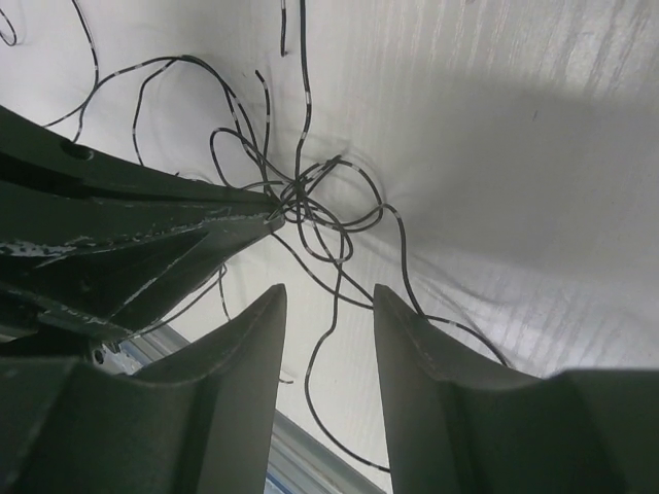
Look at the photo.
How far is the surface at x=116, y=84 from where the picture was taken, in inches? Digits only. 9.5
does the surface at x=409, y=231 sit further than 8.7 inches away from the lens no
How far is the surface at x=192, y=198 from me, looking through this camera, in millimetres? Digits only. 151
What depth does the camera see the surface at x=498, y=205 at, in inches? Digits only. 5.1
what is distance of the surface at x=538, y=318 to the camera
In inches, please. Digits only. 5.4
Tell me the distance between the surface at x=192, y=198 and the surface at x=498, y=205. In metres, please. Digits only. 0.109
